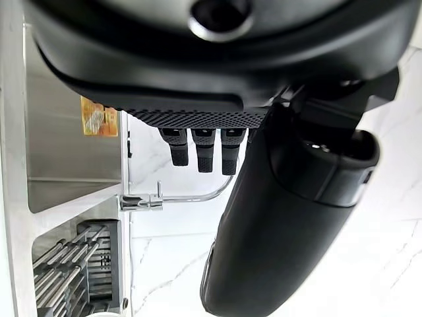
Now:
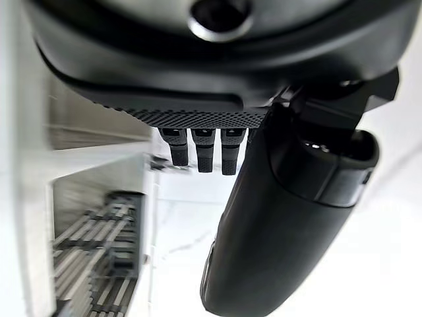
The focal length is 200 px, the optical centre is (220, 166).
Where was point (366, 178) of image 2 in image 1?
on the gripper
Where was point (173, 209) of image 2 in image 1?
[150, 246]
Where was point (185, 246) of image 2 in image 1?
[166, 282]
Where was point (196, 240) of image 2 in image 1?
[177, 274]
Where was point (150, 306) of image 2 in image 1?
out of view
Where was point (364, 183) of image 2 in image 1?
on the gripper
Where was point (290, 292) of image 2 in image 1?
on the gripper
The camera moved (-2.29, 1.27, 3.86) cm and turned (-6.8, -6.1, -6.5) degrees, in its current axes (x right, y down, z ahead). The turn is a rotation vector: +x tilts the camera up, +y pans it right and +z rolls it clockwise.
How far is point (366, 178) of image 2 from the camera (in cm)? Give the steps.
Same point in image 1: it moves with the camera, so can't triangulate
Depth: about 5.8 cm
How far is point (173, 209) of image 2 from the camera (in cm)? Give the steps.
Same point in image 1: (150, 246)
Lens distortion: small
With the camera's turn undone = (150, 246) rotated by (6.8, 6.1, 6.5) degrees = (169, 211)
Shift in x = 169 - 173 = -4 px, too small to triangulate
Depth: about 63.6 cm
